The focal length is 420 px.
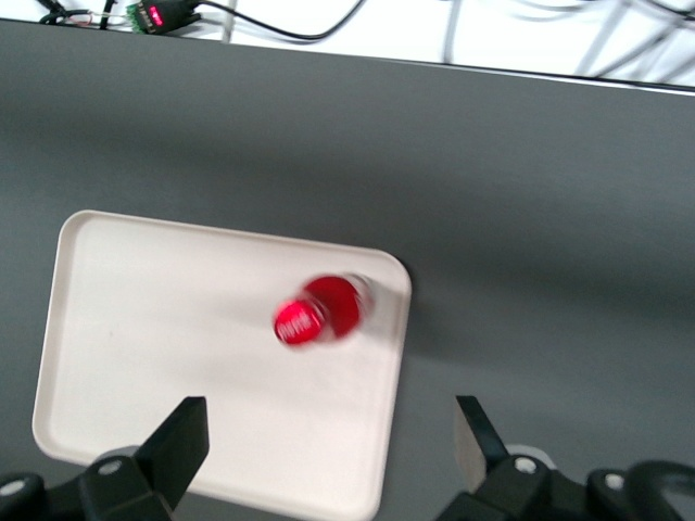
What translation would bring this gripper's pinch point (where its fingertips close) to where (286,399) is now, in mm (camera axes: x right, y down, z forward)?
(-56, 85, 261)

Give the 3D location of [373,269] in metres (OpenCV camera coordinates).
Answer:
(0.020, 0.008, 0.408)

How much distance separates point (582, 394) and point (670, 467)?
7.9cm

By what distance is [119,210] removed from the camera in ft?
1.464

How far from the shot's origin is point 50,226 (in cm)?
45.6

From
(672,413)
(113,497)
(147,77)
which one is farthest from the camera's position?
(147,77)

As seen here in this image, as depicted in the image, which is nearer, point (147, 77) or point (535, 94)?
point (535, 94)

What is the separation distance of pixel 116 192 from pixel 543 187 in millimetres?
437

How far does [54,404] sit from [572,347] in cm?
53.6

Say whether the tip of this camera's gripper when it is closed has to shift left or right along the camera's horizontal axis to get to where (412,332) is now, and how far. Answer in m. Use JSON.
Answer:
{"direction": "right", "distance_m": 0.067}

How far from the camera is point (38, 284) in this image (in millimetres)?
456

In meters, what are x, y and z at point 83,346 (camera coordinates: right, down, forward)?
(-0.290, 0.092, 0.446)

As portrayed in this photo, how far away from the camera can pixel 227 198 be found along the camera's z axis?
0.431 m

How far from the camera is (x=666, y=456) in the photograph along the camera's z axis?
37.3 cm

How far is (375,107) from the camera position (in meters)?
0.415

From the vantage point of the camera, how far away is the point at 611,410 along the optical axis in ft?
1.244

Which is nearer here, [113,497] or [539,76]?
[113,497]

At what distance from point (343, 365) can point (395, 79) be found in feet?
0.941

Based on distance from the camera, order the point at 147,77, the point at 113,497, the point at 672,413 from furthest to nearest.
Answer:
the point at 147,77
the point at 672,413
the point at 113,497

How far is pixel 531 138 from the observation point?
396mm

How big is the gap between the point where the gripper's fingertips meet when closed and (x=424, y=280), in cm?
26.3

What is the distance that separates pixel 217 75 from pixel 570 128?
0.357 m

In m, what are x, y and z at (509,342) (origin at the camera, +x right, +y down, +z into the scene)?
(0.148, 0.077, 0.392)

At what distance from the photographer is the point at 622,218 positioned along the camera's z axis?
0.383 metres

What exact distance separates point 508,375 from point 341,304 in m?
0.191

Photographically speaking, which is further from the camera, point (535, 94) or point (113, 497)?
point (535, 94)

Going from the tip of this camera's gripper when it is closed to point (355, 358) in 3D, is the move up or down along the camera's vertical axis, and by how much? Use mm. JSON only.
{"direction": "down", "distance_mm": 42}
